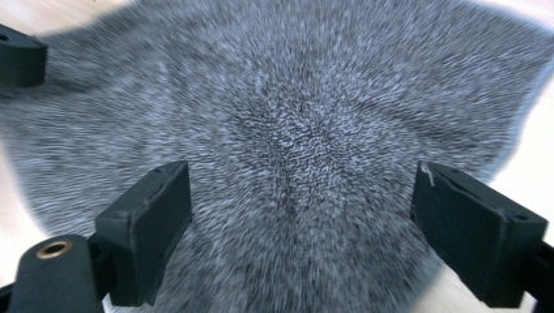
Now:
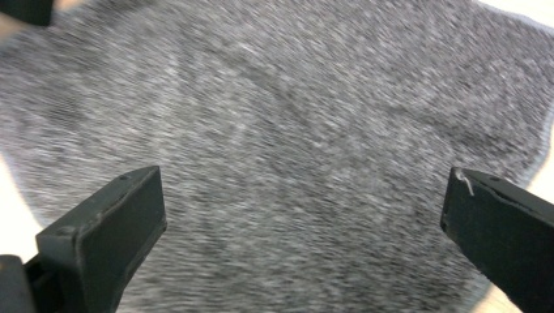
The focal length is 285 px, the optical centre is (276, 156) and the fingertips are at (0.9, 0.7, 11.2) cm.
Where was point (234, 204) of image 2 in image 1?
[219, 202]
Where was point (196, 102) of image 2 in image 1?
[189, 110]
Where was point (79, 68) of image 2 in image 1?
[81, 88]
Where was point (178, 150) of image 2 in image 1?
[171, 156]
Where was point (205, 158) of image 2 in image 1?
[195, 162]
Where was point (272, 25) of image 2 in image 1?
[253, 26]
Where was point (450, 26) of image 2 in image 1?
[426, 23]
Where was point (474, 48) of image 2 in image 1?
[450, 44]
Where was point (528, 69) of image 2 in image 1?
[504, 64]
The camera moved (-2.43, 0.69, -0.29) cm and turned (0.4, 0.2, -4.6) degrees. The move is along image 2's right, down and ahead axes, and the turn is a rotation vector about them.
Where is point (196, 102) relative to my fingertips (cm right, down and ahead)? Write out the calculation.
Match in image 1: (189, 110)
Lens distortion: small
Corrected for the turn = (189, 110) rotated by (-0.4, -0.2, 4.6) degrees = (192, 105)
Parallax in x = 192 - 196 = -4 px, too small to triangulate
Depth ~ 16.7 cm
Right of the camera = (x - centre x) * depth / focal length = (196 - 276) * 16.7 / 285 = -4.7 cm
Down from the camera = (y - centre y) * depth / focal length = (102 - 156) * 16.7 / 285 = -3.2 cm
From the fingertips = (right, down, depth) - fingertips = (-4.7, -3.2, 16.7) - (0.9, 0.7, 11.2) = (-5.6, -3.9, 5.5) cm
If I closed now, would that point be between the fingertips? no
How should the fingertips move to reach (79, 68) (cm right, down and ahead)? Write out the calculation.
Match in image 1: (81, 88)
Lens distortion: small
Corrected for the turn = (81, 88) rotated by (-0.4, -0.2, 4.6) degrees = (86, 74)
Parallax in x = 86 - 79 = 7 px, too small to triangulate
Depth ~ 18.8 cm
Right of the camera ~ -13.2 cm
Down from the camera ~ -5.9 cm
From the fingertips = (right, down, depth) - fingertips = (-13.2, -5.9, 18.8) - (0.9, 0.7, 11.2) = (-14.1, -6.6, 7.6) cm
If I closed now, would that point be between the fingertips? no
